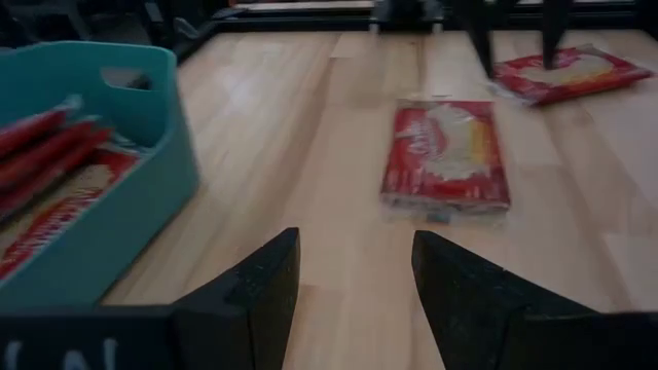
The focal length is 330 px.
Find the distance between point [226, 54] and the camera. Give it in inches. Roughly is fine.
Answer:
23 inches
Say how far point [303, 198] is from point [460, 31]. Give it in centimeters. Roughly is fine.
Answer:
47 centimeters
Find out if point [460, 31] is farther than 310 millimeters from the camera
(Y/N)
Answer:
Y
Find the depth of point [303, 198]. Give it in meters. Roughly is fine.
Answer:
0.31 meters
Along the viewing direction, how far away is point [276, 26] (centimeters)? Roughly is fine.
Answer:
64 centimeters
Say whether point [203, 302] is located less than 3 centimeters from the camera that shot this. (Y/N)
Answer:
N
